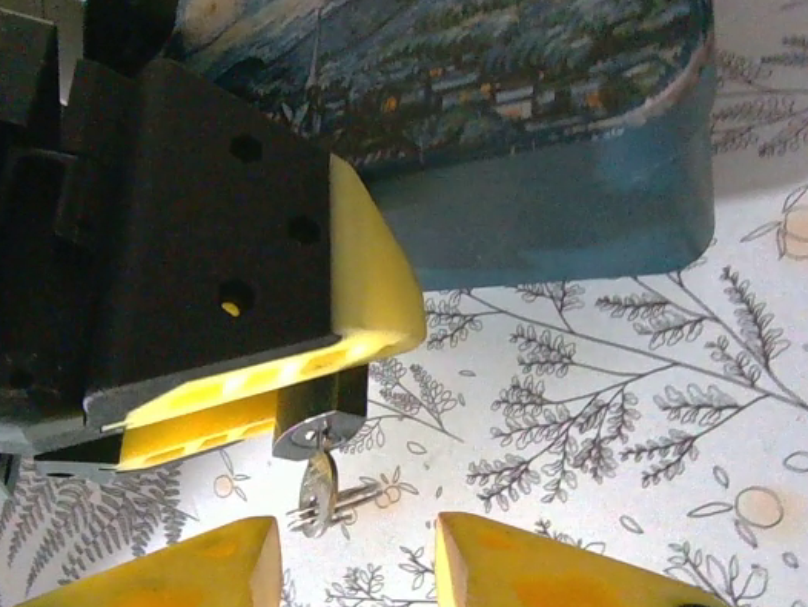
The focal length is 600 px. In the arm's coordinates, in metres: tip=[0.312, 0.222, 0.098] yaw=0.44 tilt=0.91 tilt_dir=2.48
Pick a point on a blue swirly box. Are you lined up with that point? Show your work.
Blue swirly box: at (515, 94)
Where the gripper would land, going straight down: (512, 535)
Gap right in the image: about 0.033 m
Gap up in the image: about 0.071 m
Image right, in the arm's axes = (cos(yaw), sin(yaw)) = (cos(0.44), sin(0.44)) = (0.905, 0.426)
Image up, in the arm's axes = (-sin(yaw), cos(yaw)) = (-0.426, 0.905)
Move = gap right * image right + gap up * image up = 0.033 * (0.905, 0.426) + 0.071 * (-0.426, 0.905) = (0.000, 0.078) m
New position = tip + move = (0.312, 0.222) + (0.000, 0.078) = (0.312, 0.300) m
Distance to move = sqrt(0.000^2 + 0.078^2) = 0.078 m
Lined up (within 0.02 m)? 0.078 >= 0.02, so no
